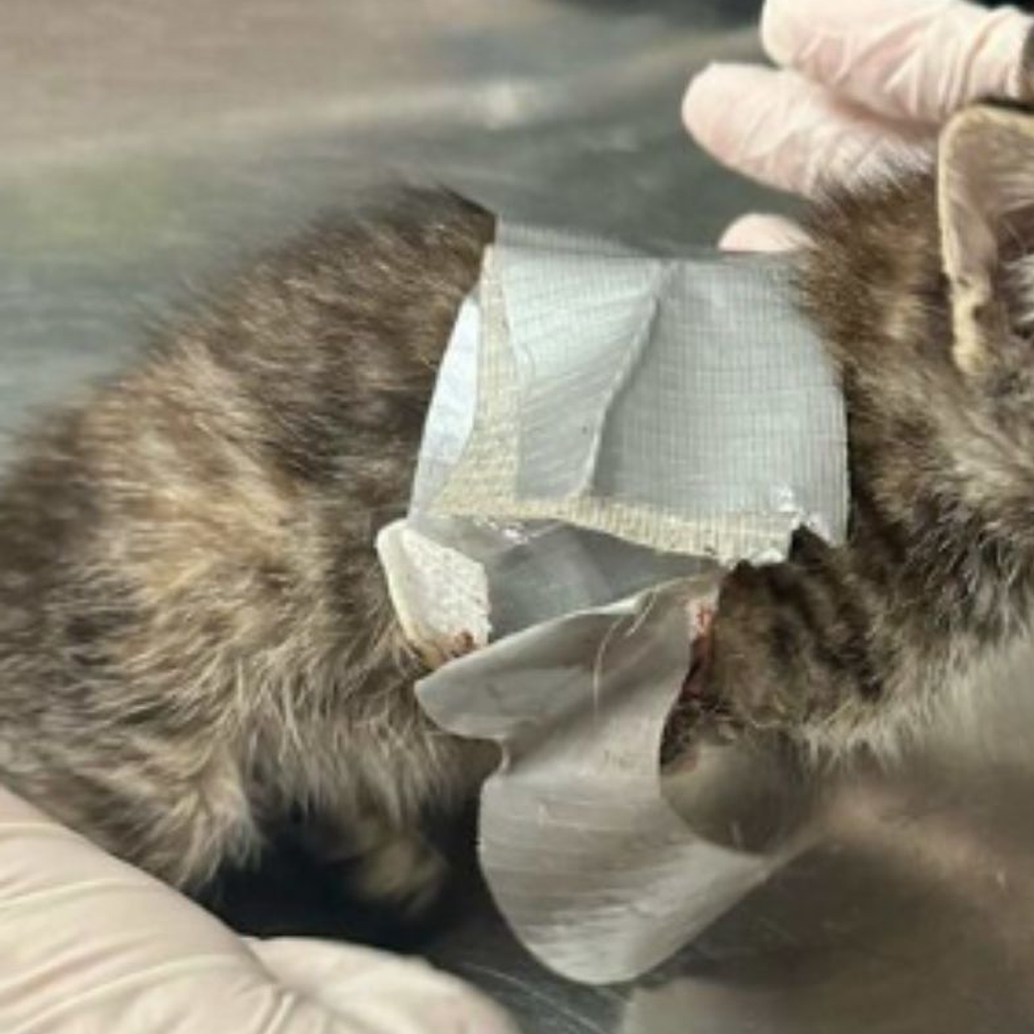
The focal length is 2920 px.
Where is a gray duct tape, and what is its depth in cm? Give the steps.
Position in the image: (612, 574)
Edge pixels: (593, 978), (624, 252)
Size in the image = sqrt((624 - 593)^2 + (978 - 252)^2) = 727 px
Physical size ≈ 9.5 cm
Distance = focal length * physical size / size in the image = 2920 * 9.5 / 727 = 38.2 cm
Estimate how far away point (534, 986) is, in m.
0.411
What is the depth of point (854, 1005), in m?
0.406
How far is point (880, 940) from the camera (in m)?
0.416
